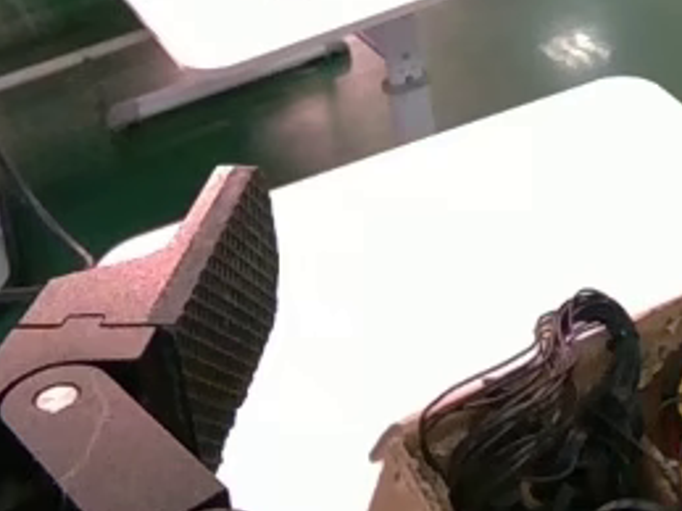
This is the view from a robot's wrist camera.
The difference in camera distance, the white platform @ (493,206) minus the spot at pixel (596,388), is 21.4 inches.
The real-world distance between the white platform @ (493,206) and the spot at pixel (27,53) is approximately 75.0 inches.
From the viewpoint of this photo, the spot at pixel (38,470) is 4.1 inches away.
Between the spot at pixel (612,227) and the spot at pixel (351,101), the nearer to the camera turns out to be the spot at pixel (612,227).
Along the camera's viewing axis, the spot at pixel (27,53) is 106.1 inches out.
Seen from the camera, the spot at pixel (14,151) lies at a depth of 96.0 inches.
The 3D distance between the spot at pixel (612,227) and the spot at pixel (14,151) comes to 67.6 inches.
